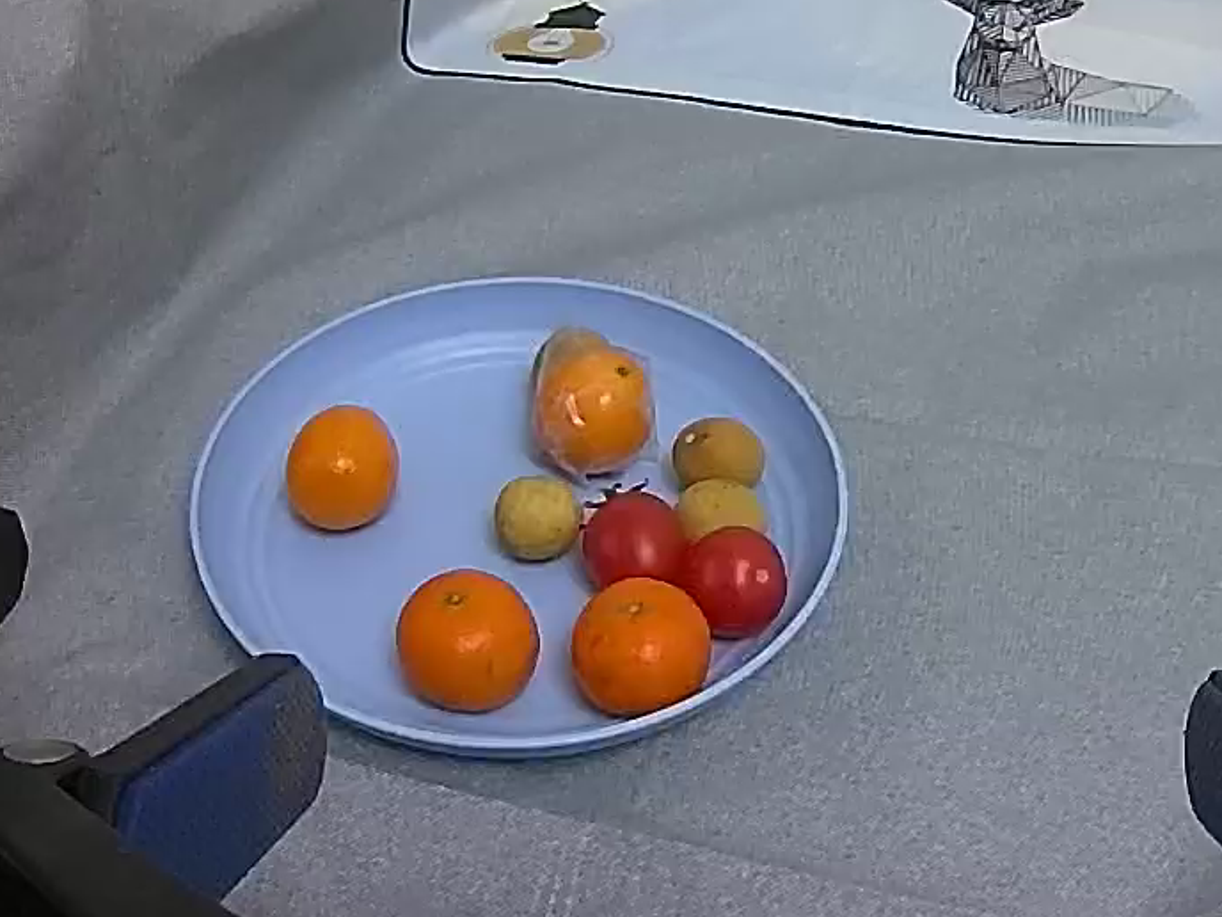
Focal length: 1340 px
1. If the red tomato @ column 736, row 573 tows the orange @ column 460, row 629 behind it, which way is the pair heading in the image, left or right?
Right.
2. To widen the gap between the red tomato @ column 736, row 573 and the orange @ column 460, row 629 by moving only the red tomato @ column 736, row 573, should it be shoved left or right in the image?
Right.
